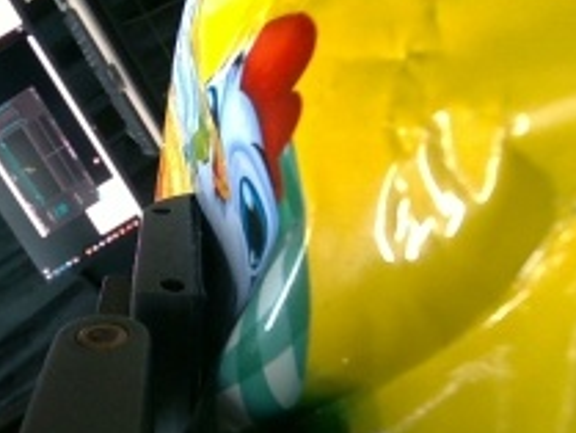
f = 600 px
In this image, is point column 12, row 340 over 400cm away from the camera? Reply YES or NO. Answer: NO
How much farther from the camera is point column 4, row 249 than point column 75, row 9? Answer: 74cm
Could you estimate how far point column 9, row 108 is from the camera? Answer: 186cm
How far is point column 20, row 255 from where the picture was taken? Answer: 234cm
what is distance of point column 161, row 6 to the camera Answer: 227cm
What's the depth of point column 84, row 423 in this frame? Answer: 6cm
If you stretched a string from point column 9, row 108 straight to point column 84, row 423, how long would it be? Answer: 204cm
What's the as-the-crow-flies distance from point column 4, row 249 to point column 75, row 9? Answer: 117cm
